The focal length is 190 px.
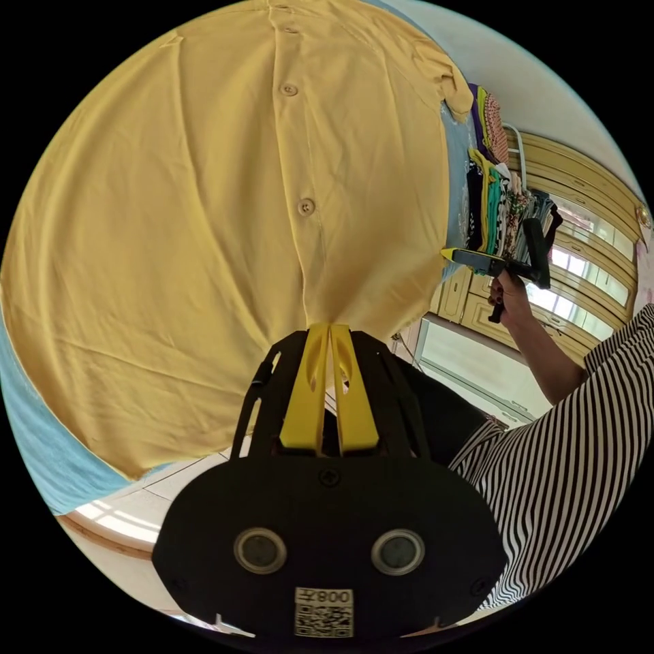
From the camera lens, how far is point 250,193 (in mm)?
103

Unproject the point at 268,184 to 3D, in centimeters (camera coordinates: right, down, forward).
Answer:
(-4.3, -10.4, 10.7)

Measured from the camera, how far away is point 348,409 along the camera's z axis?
2.86 inches

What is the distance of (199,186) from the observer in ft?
0.26

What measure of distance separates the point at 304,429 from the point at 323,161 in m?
0.19

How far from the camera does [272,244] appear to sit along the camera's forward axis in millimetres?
133

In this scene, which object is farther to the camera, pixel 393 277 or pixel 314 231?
pixel 393 277

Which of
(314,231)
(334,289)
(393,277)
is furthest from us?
(393,277)

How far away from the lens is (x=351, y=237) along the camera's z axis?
0.572 feet

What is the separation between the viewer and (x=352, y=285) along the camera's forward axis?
19.6 cm

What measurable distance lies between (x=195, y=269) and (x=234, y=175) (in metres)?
0.07

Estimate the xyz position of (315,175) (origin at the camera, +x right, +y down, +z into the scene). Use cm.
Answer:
(-1.1, -12.7, 12.5)

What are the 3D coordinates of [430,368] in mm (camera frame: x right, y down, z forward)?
(1182, 423, 2017)

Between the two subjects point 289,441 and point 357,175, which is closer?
point 289,441

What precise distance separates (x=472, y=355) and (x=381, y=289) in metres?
1.83

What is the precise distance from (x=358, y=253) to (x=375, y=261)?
30 millimetres

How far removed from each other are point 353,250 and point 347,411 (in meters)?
0.16

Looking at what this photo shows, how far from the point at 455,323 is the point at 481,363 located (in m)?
0.46

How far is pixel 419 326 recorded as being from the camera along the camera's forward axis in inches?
72.50

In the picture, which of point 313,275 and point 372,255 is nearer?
point 313,275

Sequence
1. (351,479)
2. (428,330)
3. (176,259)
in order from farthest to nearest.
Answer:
(428,330) → (176,259) → (351,479)

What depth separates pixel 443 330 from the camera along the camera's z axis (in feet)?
5.47

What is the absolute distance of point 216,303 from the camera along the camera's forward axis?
127 millimetres
